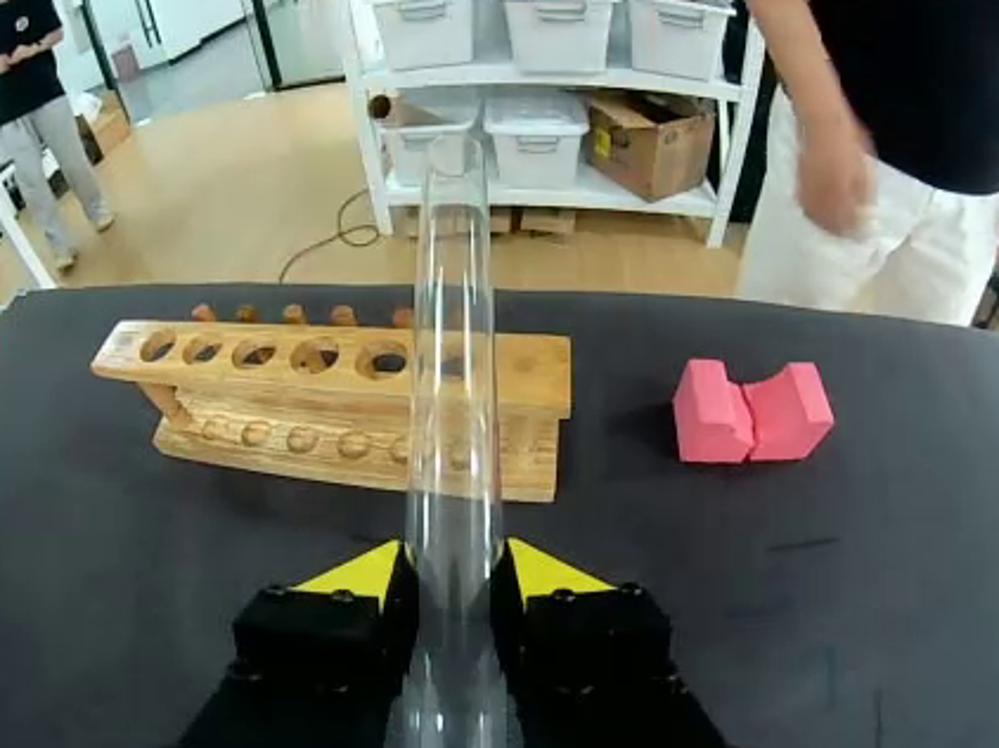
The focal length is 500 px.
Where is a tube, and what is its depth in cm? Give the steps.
Location: (455, 536)
Endpoints: (408, 516), (500, 516)
Span in the image = 500 − 408 = 92 px
Actual span ≈ 2.0 cm
Depth = focal length × actual span ÷ span in the image = 500 × 2.0 ÷ 92 = 10.9 cm
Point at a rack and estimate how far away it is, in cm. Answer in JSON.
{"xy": [491, 67], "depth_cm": 118.0}
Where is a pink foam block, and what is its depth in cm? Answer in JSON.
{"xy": [713, 417], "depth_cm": 22.5}
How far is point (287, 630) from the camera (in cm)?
6.6
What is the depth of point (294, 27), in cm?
271.6
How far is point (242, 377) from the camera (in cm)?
19.8
